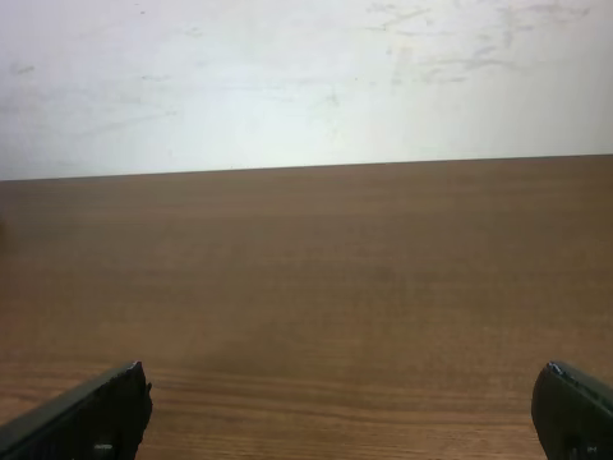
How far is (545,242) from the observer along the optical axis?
1.303 ft

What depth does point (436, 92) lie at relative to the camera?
21.47 inches

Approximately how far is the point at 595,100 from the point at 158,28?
1.929 feet

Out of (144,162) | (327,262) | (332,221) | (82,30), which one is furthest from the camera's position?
(144,162)

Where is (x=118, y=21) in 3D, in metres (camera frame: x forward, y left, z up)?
(0.573, 0.251, 0.280)

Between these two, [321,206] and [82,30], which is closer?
[321,206]

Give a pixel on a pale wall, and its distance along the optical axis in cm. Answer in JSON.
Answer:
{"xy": [318, 77], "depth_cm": 56.4}

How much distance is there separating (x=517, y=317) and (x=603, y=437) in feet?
0.925

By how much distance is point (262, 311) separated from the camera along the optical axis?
0.375 meters

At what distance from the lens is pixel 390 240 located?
0.439 m

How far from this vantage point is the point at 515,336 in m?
0.304

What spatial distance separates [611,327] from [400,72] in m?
0.390

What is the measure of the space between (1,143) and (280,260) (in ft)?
1.874

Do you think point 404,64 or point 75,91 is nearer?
point 404,64

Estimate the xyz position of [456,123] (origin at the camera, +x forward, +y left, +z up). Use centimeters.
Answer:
(56.2, -21.0, 14.9)

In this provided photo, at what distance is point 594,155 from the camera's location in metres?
0.544

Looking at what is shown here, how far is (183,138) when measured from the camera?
65.2 cm

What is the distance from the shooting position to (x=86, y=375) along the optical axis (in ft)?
1.117
